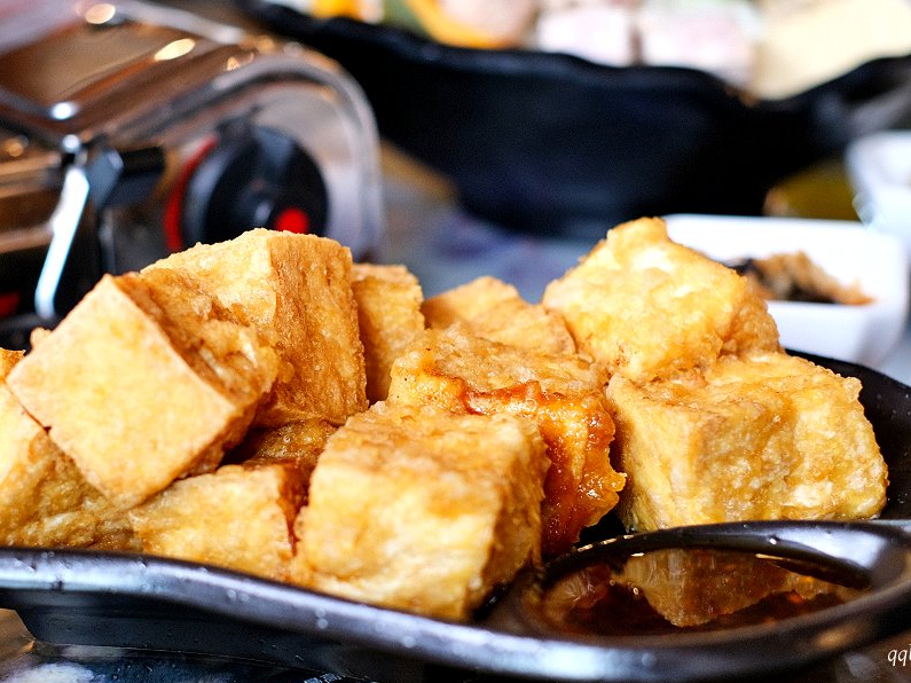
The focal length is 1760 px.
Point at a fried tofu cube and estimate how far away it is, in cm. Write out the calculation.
Location: (746, 445)
Endpoints: (617, 445), (878, 447)
Size in pixels = sqrt((878 - 617)^2 + (447 - 445)^2) = 261 px
Physical size: about 4.7 cm
Distance from the camera = focal length * physical size / size in pixels = 1760 * 4.7 / 261 = 31.7 cm
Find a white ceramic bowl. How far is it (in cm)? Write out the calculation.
Location: (832, 257)
Endpoints: (672, 214), (904, 323)
Size in pixels = sqrt((904 - 672)^2 + (323 - 214)^2) = 256 px
Physical size: about 6.8 cm
Distance from the camera = focal length * physical size / size in pixels = 1760 * 6.8 / 256 = 46.8 cm
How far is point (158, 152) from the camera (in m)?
0.47
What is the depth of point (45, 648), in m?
0.32
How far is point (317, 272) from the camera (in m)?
0.33
